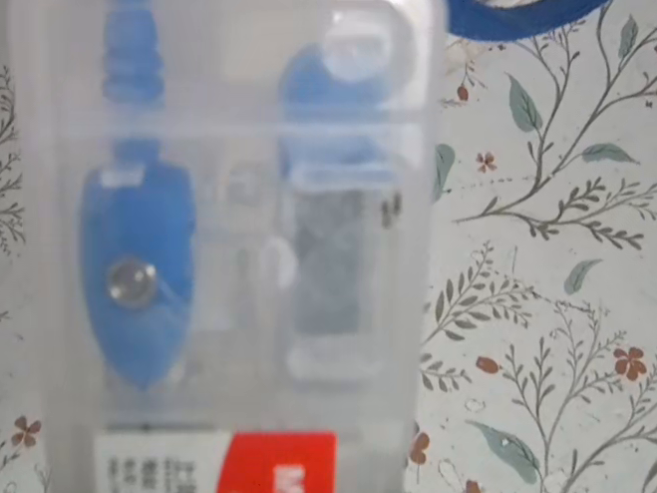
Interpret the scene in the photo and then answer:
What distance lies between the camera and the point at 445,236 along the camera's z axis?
0.323 m

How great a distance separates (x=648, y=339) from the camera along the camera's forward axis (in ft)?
1.050

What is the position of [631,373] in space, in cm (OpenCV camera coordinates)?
(12.6, 4.8, 31.4)

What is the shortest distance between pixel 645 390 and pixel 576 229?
0.070 m

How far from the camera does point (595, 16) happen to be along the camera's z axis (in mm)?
372

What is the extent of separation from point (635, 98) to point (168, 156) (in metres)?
0.343

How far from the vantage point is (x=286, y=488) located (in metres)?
0.075

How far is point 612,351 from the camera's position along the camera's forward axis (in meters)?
0.316

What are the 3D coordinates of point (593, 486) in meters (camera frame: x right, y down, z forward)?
(0.103, 0.087, 0.298)

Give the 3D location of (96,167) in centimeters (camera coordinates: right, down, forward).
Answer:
(-2.5, -0.8, 6.8)

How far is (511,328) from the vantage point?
31.4 cm

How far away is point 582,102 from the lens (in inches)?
13.92

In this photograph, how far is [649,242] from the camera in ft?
1.099

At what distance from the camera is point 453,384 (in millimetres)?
303
